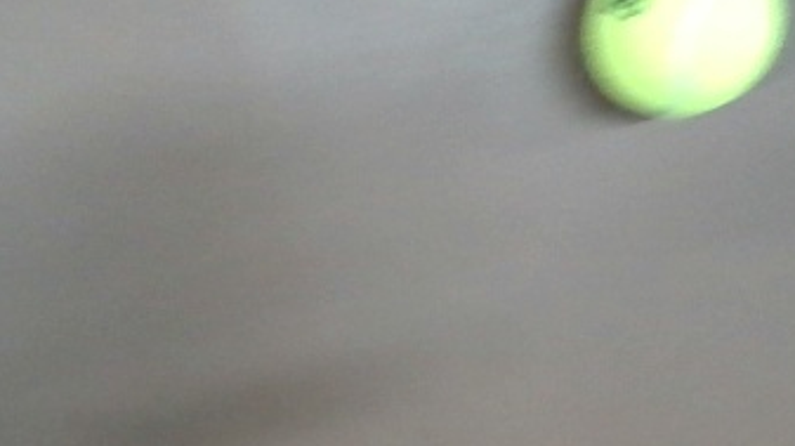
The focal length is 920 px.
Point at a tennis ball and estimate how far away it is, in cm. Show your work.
Pixel: (685, 12)
Edges: (583, 22), (786, 22)
Span in the image = 786 − 583 = 203 px
Actual span ≈ 7.3 cm
Depth = focal length × actual span / span in the image = 920 × 7.3 / 203 = 33.1 cm
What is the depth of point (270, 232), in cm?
38.7
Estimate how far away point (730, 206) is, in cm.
40.2
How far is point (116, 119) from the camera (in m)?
0.368
